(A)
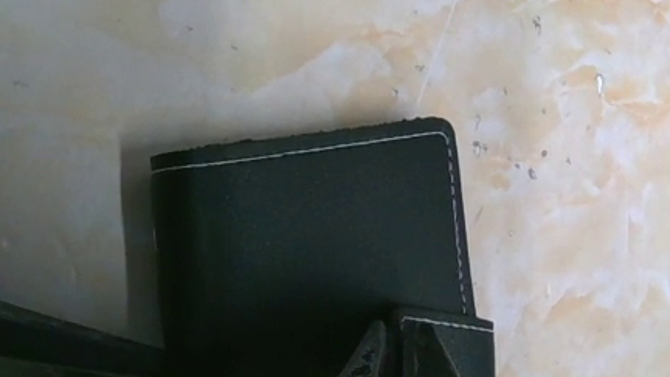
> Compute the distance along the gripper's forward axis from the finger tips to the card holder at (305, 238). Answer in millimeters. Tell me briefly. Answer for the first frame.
Approximately 11 millimeters.
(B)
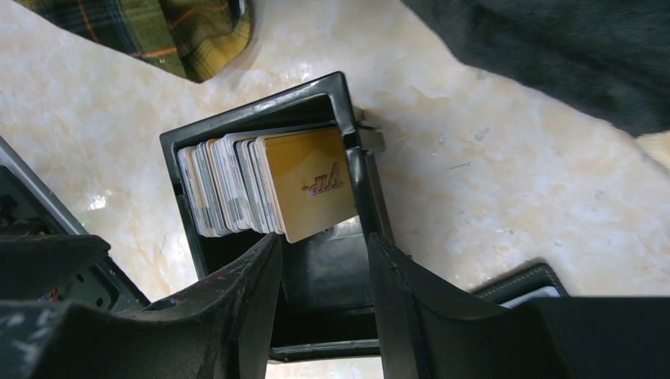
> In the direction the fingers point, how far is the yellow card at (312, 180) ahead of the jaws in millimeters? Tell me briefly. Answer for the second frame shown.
Estimated 51 millimeters.
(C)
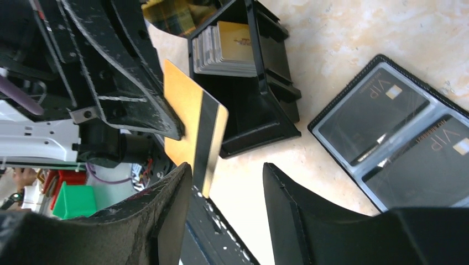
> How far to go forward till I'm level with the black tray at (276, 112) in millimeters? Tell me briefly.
95 millimeters along the approach axis.
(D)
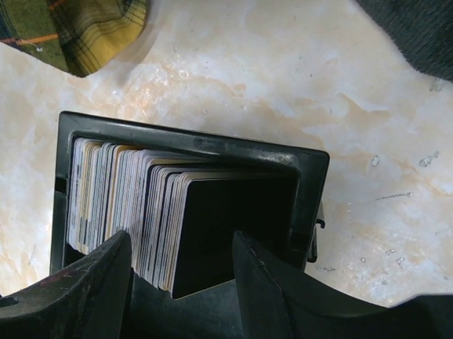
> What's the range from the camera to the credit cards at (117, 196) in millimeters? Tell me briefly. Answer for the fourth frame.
Approximately 153 millimeters.
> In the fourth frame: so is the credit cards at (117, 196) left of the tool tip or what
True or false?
True
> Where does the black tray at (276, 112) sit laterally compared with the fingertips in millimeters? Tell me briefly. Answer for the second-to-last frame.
Approximately 47 millimeters to the right.
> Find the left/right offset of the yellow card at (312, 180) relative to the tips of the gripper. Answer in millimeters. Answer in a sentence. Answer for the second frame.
It's 9 millimeters to the left.
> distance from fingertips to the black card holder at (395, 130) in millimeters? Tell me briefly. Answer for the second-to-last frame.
About 164 millimeters.
